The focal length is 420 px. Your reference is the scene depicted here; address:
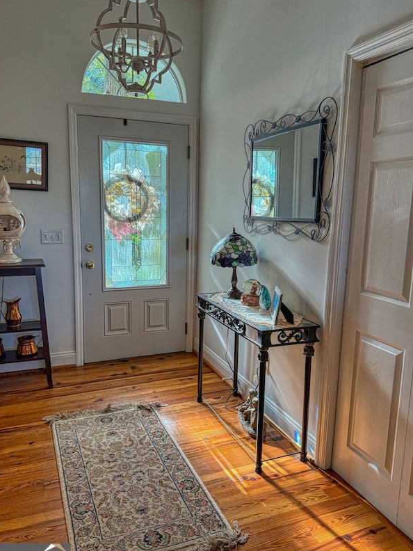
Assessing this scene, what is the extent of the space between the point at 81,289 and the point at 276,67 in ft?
7.29

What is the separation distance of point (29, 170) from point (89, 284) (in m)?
1.01

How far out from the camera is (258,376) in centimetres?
224

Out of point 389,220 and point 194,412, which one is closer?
point 389,220

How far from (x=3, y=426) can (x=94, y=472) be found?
31.7 inches

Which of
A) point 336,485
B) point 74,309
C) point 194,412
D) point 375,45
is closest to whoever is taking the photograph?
point 375,45

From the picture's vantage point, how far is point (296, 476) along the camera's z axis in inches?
86.3

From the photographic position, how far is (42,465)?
7.35 feet

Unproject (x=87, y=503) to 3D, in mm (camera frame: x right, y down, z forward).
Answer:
(-551, 1059, 1950)

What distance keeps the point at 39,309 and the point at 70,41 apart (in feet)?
6.72

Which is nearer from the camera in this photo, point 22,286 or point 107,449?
point 107,449

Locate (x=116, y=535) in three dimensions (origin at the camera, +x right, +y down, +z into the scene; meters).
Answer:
(-0.38, 1.09, 1.77)

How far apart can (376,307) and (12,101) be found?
289cm

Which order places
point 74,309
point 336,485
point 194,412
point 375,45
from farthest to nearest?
point 74,309 > point 194,412 > point 336,485 > point 375,45

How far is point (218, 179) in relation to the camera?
3335 millimetres

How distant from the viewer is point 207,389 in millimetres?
3185

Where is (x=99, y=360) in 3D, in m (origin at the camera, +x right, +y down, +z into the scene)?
(-0.93, 0.74, 3.67)

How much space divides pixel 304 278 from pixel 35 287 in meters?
2.18

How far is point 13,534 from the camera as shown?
1.75 metres

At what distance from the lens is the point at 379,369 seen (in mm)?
1919

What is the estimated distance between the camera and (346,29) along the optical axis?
1963mm

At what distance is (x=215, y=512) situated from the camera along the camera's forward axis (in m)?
1.91

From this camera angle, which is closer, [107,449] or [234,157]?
[107,449]
